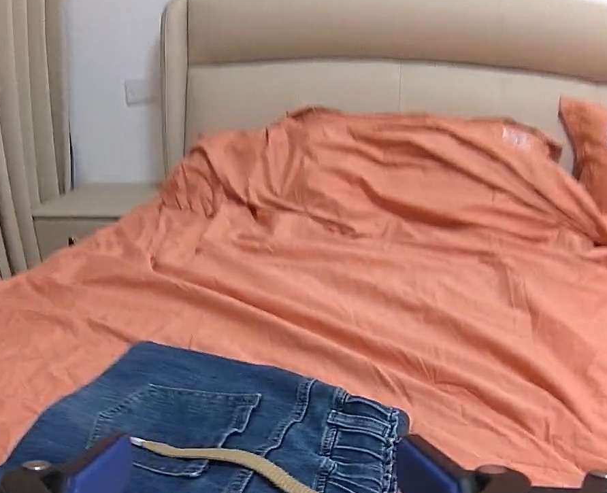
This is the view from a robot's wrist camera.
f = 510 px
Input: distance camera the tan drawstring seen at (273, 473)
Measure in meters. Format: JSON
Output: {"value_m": 0.348}
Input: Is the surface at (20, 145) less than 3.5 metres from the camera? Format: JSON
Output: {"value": true}
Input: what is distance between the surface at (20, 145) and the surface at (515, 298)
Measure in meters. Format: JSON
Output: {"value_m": 1.479}
